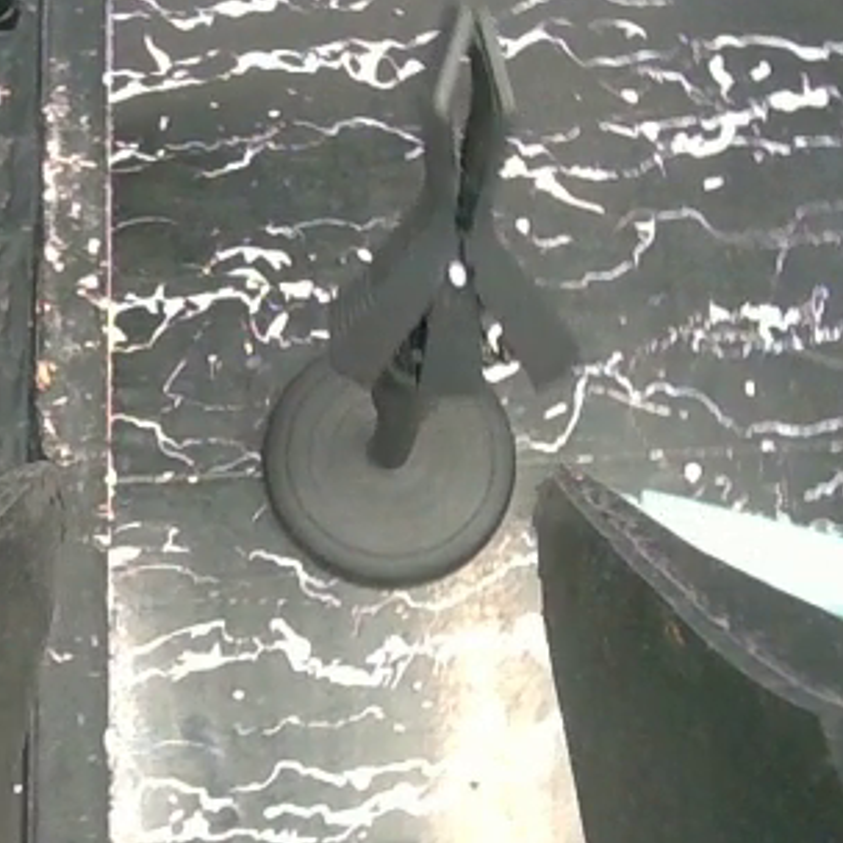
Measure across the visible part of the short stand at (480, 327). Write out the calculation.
Physical size ≈ 4.7 cm
Opposite edges: (366, 275), (570, 368)
Size in pixels = √((570 − 366)² + (368 − 275)²) = 224 px
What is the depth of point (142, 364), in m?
0.497
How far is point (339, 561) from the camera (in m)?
0.457
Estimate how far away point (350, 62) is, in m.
0.545
